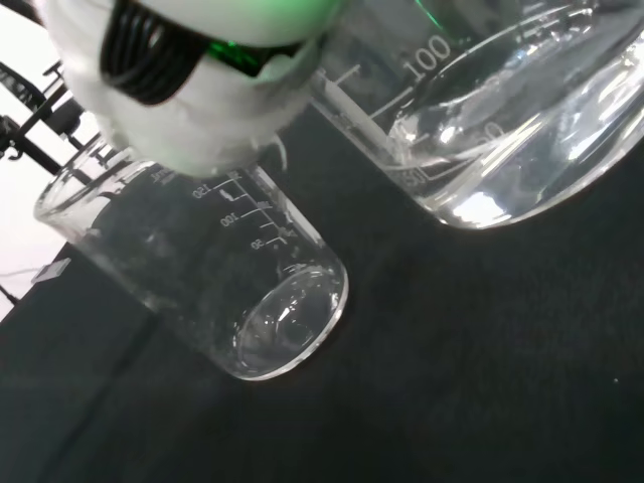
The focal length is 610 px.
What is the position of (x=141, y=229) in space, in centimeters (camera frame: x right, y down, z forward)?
(-5.9, -0.4, 19.9)

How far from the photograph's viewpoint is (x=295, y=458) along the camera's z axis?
0.195m

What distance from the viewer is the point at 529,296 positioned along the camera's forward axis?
0.603 feet

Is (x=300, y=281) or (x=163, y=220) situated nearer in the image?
(x=163, y=220)

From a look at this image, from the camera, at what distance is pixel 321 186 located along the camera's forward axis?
31.6cm

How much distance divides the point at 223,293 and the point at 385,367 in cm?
6.7

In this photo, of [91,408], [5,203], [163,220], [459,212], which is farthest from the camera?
[5,203]

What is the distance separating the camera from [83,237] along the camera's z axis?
0.649 ft

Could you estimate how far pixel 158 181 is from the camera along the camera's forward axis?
195 millimetres

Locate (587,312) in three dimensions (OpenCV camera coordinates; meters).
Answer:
(0.071, 0.019, 0.168)

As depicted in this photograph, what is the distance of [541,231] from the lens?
199mm

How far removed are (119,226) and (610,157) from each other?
160 millimetres

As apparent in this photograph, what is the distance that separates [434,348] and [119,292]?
0.249 meters

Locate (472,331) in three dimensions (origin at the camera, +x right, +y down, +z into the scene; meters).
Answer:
(0.045, 0.027, 0.187)

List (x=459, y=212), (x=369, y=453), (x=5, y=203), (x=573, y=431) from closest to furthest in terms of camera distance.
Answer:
(x=573, y=431) < (x=369, y=453) < (x=459, y=212) < (x=5, y=203)

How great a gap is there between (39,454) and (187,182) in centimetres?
18.0

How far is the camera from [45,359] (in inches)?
14.72

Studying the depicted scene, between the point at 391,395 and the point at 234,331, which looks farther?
the point at 234,331

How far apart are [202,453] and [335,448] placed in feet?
0.200

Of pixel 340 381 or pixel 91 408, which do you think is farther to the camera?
pixel 91 408

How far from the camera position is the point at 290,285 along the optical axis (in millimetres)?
233

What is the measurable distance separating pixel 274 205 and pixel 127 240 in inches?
2.06

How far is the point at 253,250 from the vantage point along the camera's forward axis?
0.726ft
